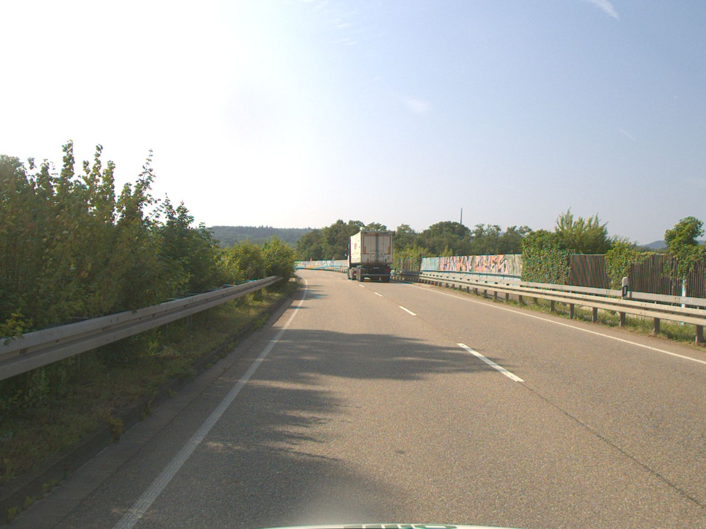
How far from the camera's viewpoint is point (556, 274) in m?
32.7

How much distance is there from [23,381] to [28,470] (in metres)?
1.49

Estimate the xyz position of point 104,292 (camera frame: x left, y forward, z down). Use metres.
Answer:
(2.54, 7.32, 0.28)

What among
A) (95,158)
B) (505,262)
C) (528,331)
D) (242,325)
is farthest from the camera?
(505,262)

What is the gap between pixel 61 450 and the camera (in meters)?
5.19

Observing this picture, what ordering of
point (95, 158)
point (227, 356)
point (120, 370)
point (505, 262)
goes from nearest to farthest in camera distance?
point (95, 158), point (120, 370), point (227, 356), point (505, 262)

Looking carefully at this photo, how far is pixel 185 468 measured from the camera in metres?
5.46

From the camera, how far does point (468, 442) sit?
6.21 metres

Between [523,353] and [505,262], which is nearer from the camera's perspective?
[523,353]

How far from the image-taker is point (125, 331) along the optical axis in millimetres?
8196

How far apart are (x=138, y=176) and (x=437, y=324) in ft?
35.8

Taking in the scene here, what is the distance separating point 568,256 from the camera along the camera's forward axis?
3141 centimetres

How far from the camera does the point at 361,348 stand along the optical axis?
13027mm

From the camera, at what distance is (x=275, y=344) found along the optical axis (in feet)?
44.8

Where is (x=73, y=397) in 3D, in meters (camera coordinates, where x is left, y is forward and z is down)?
(2.72, 6.98, 1.24)

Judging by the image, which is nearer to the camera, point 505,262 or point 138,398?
point 138,398

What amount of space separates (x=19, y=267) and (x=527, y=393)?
18.8ft

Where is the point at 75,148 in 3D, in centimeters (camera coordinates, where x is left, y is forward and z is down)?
(281, 724, -111)

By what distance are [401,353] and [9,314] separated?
7424mm

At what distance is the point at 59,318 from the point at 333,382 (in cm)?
387

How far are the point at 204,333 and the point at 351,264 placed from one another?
52.8 meters

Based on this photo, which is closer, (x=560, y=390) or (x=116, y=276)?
(x=116, y=276)

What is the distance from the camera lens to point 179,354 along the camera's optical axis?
10.4 m
